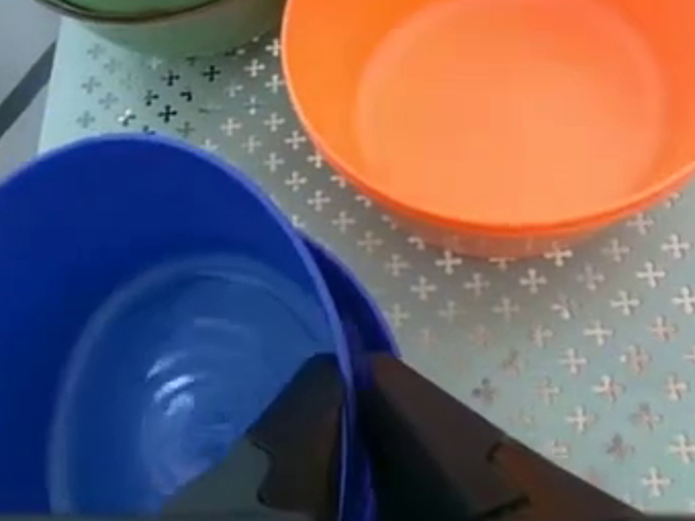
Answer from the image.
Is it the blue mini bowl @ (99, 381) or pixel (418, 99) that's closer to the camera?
The blue mini bowl @ (99, 381)

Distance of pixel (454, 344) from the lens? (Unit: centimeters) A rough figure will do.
About 20 cm

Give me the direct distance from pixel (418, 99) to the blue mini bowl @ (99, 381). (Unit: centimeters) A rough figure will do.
About 13 cm

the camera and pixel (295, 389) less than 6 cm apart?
No

